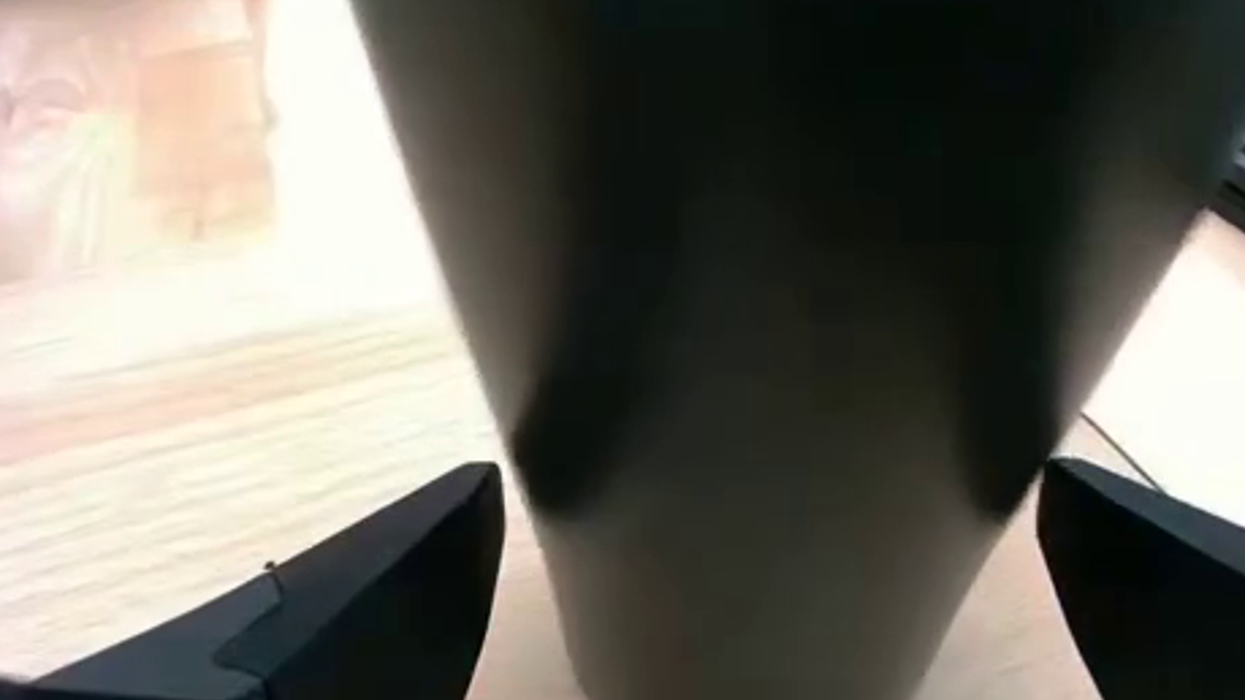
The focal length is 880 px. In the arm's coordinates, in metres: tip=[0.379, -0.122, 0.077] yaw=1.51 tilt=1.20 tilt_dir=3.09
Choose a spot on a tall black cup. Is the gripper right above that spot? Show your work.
Tall black cup: pixel (823, 99)
Spot straight below the gripper: (754, 662)
Error right in the image: about -0.002 m
Error up in the image: about -0.027 m, after correcting for the viewing angle (in raw pixels, the point is above the landing spot)
Image right, in the arm's axes = (cos(yaw), sin(yaw)) = (cos(1.51), sin(1.51)) = (0.061, 0.998)
Image up, in the arm's axes = (-sin(yaw), cos(yaw)) = (-0.998, 0.061)
Move = error right * image right + error up * image up = -0.002 * (0.061, 0.998) + (-0.027) * (-0.998, 0.061) = (0.027, -0.004) m
Goal = tip + move = (0.379, -0.122) + (0.027, -0.004) = (0.406, -0.126) m
Distance to move = sqrt(0.027^2 + (-0.004)^2) = 0.027 m
Lined up (within 0.02 m)? 0.027 >= 0.02, so no
